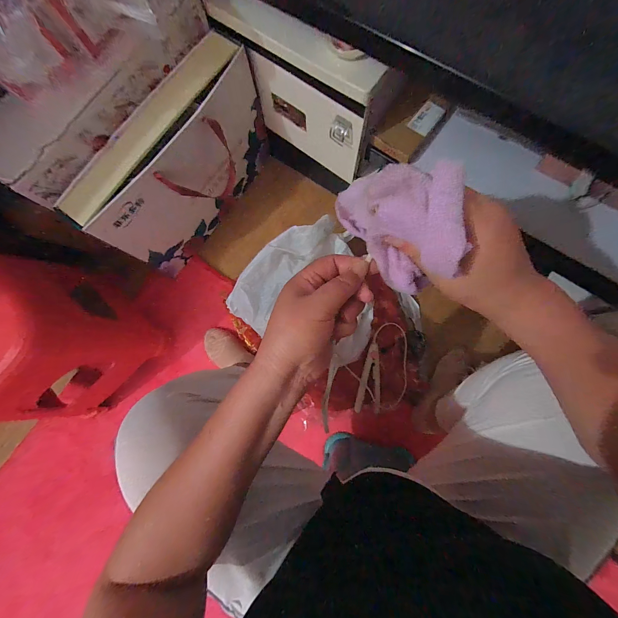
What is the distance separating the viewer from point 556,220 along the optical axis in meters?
0.576

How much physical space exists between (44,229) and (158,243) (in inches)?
9.16

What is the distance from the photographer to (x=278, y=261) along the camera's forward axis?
592mm

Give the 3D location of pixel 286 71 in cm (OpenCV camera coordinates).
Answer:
(-4.6, -47.5, 54.0)

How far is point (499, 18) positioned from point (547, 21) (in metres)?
0.095

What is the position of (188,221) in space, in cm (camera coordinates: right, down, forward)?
(-30.6, -22.3, 68.9)

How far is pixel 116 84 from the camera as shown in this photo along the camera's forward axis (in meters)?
0.478

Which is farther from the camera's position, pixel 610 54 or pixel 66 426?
pixel 66 426

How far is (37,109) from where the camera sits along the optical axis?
16.59 inches

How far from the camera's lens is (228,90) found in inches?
21.82

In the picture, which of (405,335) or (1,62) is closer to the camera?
(1,62)

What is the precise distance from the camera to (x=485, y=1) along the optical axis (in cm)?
60.2

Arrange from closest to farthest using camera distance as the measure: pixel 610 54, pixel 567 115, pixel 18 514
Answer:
pixel 610 54 → pixel 567 115 → pixel 18 514

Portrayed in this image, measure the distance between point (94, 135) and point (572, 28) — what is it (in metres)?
0.975

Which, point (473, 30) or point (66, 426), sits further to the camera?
point (66, 426)

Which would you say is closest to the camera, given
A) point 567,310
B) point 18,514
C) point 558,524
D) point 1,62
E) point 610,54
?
point 567,310

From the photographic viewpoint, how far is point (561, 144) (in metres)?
0.658

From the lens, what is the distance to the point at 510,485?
331mm

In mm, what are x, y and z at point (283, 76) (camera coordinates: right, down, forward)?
(-53, -474, 552)

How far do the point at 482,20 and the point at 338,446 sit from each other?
1066 mm

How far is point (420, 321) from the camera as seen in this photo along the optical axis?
71.9 centimetres

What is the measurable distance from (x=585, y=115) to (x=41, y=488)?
1.711m

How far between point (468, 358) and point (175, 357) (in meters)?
0.785
